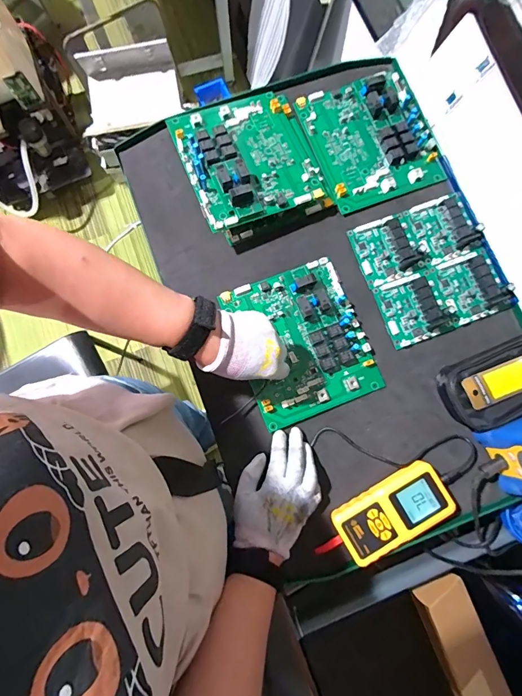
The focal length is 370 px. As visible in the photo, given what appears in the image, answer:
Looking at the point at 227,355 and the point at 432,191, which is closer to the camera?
the point at 227,355

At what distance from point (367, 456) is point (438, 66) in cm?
88.8

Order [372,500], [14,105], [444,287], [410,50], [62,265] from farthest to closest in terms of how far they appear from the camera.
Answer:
[14,105] > [410,50] > [444,287] > [372,500] > [62,265]

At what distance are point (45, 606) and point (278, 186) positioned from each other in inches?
20.06

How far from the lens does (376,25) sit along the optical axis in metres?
1.116

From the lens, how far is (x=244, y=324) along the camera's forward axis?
0.410 metres

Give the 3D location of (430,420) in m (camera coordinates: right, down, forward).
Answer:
(0.232, 0.099, 0.504)

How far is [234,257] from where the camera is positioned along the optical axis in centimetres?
53.8

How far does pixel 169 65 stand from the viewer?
3.591 ft

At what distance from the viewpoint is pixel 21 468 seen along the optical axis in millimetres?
189

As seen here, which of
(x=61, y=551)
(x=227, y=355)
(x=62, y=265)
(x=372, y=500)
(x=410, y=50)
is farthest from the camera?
(x=410, y=50)

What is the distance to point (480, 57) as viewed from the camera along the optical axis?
765 mm

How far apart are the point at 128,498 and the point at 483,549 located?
1.617 ft

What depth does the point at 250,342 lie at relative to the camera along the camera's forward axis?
0.401 metres

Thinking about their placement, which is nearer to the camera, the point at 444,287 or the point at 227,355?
the point at 227,355

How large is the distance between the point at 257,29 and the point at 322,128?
1058 millimetres

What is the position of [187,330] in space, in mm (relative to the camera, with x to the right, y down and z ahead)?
(-73, -18, 366)

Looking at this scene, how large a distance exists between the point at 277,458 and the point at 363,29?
1.320 meters

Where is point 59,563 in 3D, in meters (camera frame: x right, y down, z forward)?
(-0.101, 0.108, 0.185)

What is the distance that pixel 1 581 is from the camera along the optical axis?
0.162 metres

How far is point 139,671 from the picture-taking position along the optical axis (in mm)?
189

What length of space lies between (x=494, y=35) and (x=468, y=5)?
9.2 centimetres

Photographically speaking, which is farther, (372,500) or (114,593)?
(372,500)
